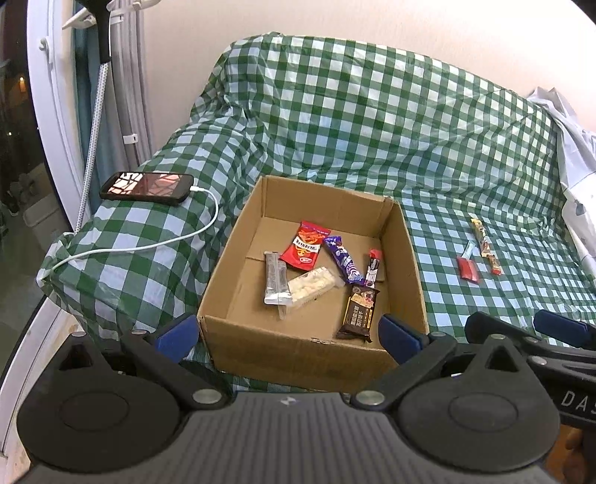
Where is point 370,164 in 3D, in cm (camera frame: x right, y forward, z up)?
(23.7, 77.3, 24.8)

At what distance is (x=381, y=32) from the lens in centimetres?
66.5

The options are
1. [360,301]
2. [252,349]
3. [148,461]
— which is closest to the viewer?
[148,461]

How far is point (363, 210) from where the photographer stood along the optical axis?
551 millimetres

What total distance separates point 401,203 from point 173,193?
24.23 inches

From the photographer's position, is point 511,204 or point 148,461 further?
point 511,204

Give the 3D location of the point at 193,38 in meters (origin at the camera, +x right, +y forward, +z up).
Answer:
(-0.345, 0.730, 0.749)

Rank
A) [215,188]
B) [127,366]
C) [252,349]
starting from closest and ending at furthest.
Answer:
1. [127,366]
2. [252,349]
3. [215,188]

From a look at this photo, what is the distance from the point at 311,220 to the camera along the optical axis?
590mm

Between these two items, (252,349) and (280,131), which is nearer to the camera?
(252,349)

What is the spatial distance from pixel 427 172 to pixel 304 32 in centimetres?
60.8

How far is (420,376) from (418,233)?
0.665m

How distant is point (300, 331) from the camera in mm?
406

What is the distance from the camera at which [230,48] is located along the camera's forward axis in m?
0.656

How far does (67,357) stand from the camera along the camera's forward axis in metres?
0.065

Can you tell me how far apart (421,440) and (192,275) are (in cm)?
42.6

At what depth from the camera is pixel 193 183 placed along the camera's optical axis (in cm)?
43.5

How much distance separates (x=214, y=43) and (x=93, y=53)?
42.4 centimetres

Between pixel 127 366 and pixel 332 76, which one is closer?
pixel 127 366

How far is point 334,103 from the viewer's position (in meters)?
0.704

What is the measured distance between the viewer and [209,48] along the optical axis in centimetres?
76.0

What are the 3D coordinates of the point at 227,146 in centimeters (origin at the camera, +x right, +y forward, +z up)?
(-14.7, 61.2, 24.0)

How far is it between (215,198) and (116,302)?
27.5 centimetres
